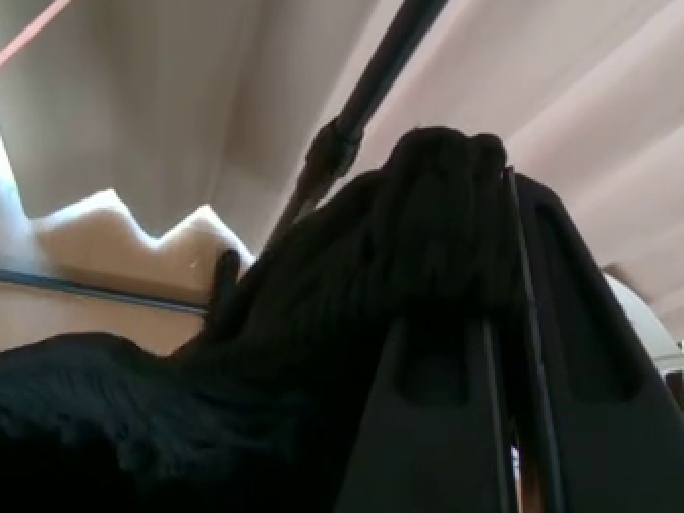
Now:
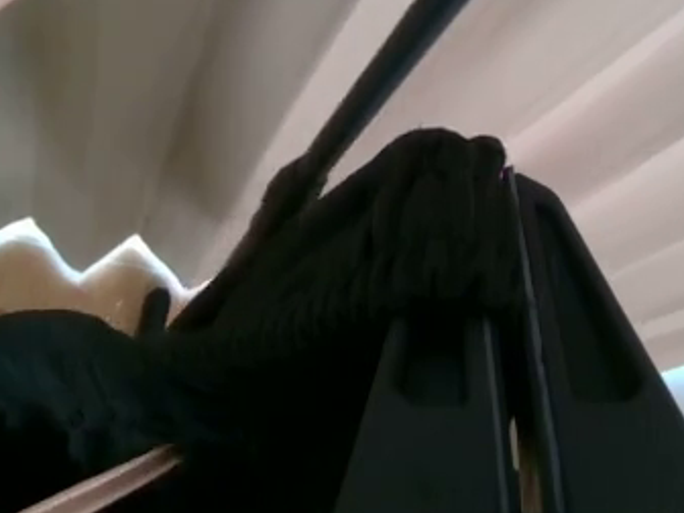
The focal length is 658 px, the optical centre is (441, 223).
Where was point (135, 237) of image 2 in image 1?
[204, 206]
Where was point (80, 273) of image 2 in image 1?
[157, 239]
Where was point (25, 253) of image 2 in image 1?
[109, 220]
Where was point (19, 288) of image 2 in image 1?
[105, 250]
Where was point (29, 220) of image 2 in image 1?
[111, 191]
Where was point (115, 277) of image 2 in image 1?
[189, 241]
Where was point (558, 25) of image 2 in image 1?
out of view
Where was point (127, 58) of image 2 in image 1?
[186, 39]
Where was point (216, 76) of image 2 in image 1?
[267, 53]
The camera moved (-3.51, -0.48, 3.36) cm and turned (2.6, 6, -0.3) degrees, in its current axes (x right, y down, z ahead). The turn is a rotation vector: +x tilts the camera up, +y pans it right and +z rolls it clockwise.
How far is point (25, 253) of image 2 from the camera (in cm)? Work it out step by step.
In image 1: (109, 220)
Lens distortion: small
Corrected for the turn = (109, 220) rotated by (-2.6, -6, 0.3) degrees = (17, 249)
Shift in x = 17 - 25 = -8 px, too small to triangulate
Depth ≈ 108.2 cm
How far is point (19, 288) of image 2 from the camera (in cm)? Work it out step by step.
In image 1: (105, 250)
Lens distortion: small
Corrected for the turn = (105, 250) rotated by (-2.6, -6, 0.3) degrees = (11, 281)
Shift in x = 11 - 19 = -8 px, too small to triangulate
Depth ≈ 105.8 cm
